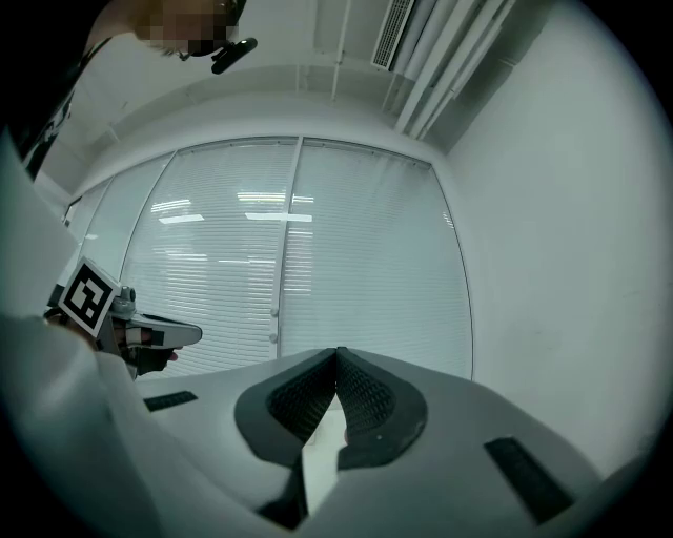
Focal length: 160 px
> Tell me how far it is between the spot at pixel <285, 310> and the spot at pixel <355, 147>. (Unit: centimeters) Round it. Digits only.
120
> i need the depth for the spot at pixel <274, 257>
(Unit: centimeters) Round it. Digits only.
70
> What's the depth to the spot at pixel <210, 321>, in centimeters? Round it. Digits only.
58
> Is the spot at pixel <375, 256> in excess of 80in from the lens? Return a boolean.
false
